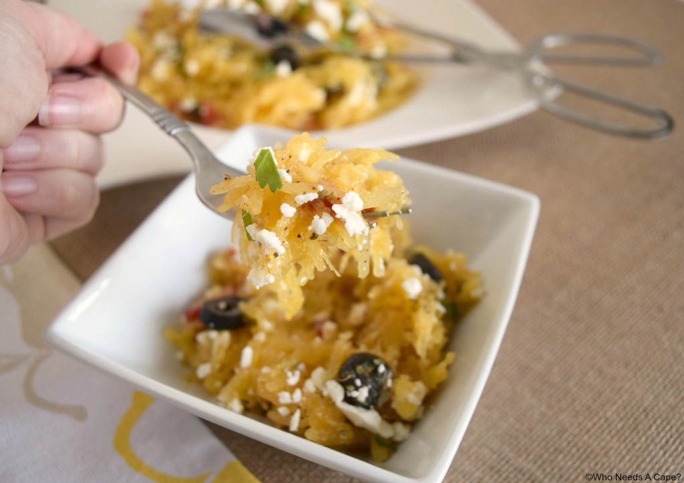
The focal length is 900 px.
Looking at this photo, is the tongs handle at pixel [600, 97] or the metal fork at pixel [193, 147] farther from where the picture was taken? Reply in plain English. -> Of the pair the tongs handle at pixel [600, 97] and the metal fork at pixel [193, 147], the one farther out is the tongs handle.
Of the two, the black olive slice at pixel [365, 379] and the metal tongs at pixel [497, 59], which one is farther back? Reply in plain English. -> Of the two, the black olive slice at pixel [365, 379] and the metal tongs at pixel [497, 59], the farther is the metal tongs.
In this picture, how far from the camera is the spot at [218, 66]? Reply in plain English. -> Seen from the camera, the spot at [218, 66] lies at a depth of 44.7 cm.
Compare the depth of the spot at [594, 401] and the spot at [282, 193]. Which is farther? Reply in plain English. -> Comparing the spot at [282, 193] and the spot at [594, 401], the more distant object is the spot at [594, 401].
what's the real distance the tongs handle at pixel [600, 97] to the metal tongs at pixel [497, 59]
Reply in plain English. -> Measured in 3D, the distance from the tongs handle at pixel [600, 97] to the metal tongs at pixel [497, 59] is 5.5 cm.
